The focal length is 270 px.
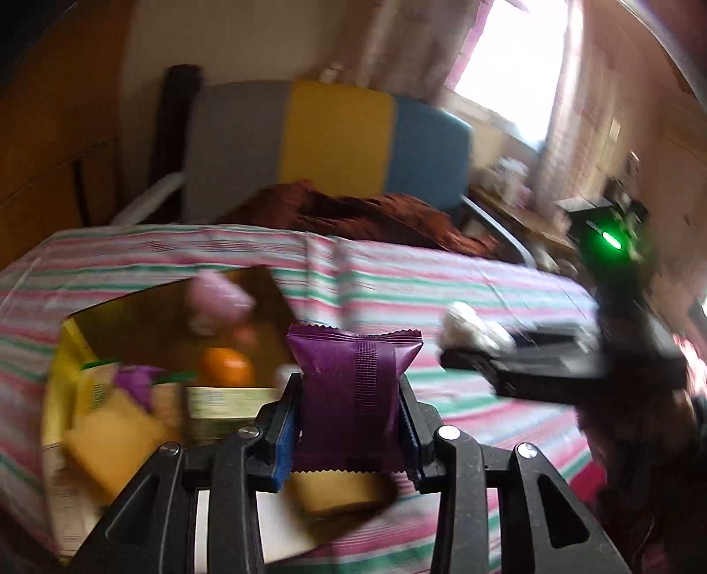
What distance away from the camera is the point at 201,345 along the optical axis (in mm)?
269

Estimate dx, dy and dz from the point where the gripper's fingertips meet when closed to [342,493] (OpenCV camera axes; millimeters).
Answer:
(-3, 87, 19)

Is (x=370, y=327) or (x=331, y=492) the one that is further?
(x=370, y=327)

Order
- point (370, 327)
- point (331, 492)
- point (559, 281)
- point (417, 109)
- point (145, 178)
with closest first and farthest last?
point (331, 492) → point (370, 327) → point (559, 281) → point (417, 109) → point (145, 178)

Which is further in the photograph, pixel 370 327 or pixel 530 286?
pixel 530 286

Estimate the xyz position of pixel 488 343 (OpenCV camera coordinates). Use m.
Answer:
(0.114, 0.028, 0.200)

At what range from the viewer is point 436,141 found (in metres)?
0.887

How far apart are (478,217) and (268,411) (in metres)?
1.097

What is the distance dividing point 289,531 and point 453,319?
0.713ft

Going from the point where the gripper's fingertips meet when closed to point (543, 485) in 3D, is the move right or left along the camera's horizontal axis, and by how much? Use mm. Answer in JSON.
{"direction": "right", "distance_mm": 55}

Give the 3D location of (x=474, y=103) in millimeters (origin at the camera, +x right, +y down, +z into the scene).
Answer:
(684, -1103, 1028)

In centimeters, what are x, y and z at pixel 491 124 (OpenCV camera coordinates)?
(80.1, -102.7, 109.9)

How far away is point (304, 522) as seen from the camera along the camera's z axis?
0.146m

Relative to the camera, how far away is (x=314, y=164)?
865mm

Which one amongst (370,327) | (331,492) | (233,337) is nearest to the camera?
(331,492)

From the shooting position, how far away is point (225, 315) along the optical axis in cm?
26.5

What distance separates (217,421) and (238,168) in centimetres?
92.4

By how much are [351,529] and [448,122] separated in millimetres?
1232

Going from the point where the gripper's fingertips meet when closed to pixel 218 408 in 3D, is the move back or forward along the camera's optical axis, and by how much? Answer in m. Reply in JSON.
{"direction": "forward", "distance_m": 0.044}

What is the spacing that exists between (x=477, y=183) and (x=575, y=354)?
1.517 m

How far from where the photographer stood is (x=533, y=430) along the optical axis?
252 millimetres

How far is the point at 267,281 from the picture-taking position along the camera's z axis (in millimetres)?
307

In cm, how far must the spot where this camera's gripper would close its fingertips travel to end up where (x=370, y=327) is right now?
20.8

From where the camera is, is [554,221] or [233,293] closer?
[233,293]

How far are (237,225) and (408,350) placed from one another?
1.613ft

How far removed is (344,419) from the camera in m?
0.095

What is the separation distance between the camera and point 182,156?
758 millimetres
